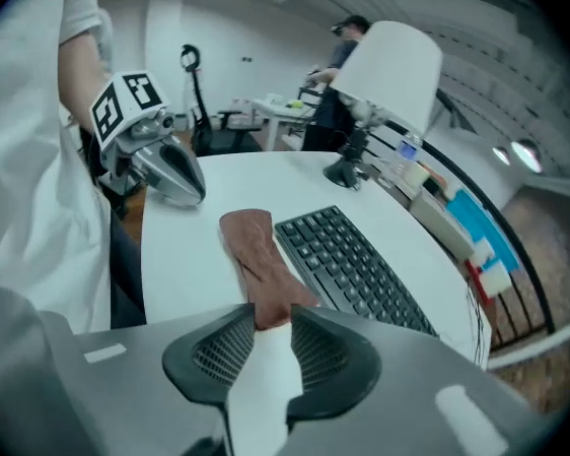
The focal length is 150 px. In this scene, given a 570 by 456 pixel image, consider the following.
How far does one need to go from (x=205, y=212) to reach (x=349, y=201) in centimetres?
29.5

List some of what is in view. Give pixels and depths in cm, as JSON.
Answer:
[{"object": "cloth", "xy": [255, 253], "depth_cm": 17.6}, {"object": "keyboard", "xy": [351, 263], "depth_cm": 19.8}]

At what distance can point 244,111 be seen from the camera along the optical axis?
8.272ft

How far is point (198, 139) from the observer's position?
3.201ft

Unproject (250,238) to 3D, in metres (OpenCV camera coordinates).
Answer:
(-0.043, 0.012, 0.184)

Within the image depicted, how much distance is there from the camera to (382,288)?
0.18 metres

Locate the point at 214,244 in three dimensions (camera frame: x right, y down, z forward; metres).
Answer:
(-0.092, 0.021, 0.188)

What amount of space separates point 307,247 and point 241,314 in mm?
127

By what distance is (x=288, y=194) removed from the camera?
29.6 centimetres

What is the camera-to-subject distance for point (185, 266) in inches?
6.20

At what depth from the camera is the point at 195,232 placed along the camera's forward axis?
191mm

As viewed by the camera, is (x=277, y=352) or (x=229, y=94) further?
(x=229, y=94)

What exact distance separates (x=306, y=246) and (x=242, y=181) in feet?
0.61

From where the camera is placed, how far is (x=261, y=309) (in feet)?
0.48

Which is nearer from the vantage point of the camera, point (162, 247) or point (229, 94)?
point (162, 247)

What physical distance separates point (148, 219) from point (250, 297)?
192 millimetres

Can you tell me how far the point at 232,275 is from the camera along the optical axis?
6.60 inches

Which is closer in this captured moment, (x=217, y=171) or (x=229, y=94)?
(x=217, y=171)
